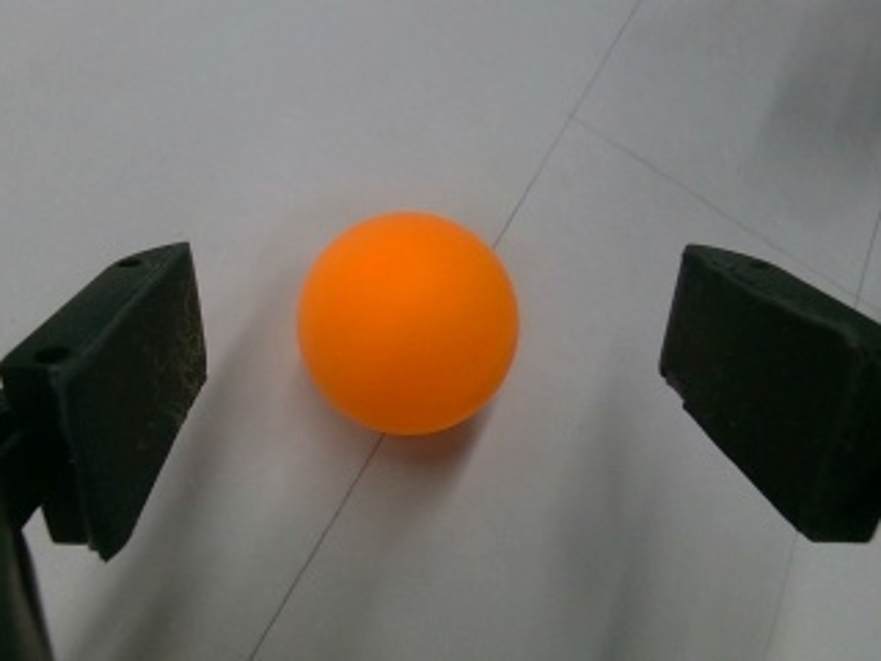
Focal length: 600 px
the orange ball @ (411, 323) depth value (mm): 92
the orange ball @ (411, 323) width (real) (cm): 3.7
